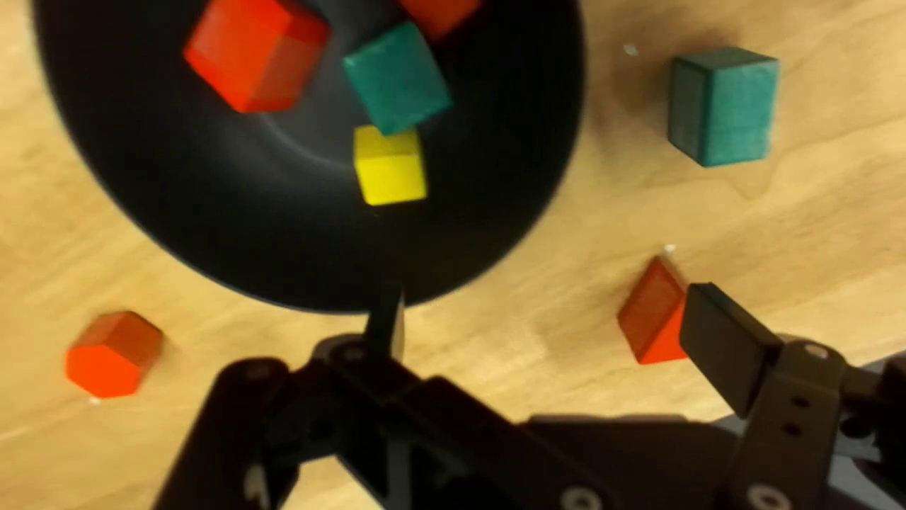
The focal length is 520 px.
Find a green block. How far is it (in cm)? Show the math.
Location: (722, 78)
Edges: (669, 102), (773, 111)
Span in pixels = sqrt((773 - 669)^2 + (111 - 102)^2) = 104 px
Actual span: about 4.3 cm
Depth = focal length * actual span / span in pixels = 520 * 4.3 / 104 = 21.5 cm
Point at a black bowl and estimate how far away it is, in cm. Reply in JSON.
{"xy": [234, 185], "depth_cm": 23.5}
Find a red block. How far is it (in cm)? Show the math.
Location: (649, 317)
Edges: (652, 363), (653, 259)
Span in pixels = sqrt((653 - 652)^2 + (363 - 259)^2) = 104 px
Actual span: about 5.6 cm
Depth = focal length * actual span / span in pixels = 520 * 5.6 / 104 = 28.0 cm
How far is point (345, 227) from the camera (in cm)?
24.6
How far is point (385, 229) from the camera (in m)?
0.24
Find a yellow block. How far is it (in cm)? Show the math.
Location: (388, 154)
Edges: (355, 168), (421, 158)
Span in pixels = sqrt((421 - 355)^2 + (168 - 158)^2) = 67 px
Actual span: about 2.7 cm
Depth = focal length * actual span / span in pixels = 520 * 2.7 / 67 = 21.0 cm
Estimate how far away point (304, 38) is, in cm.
19.4
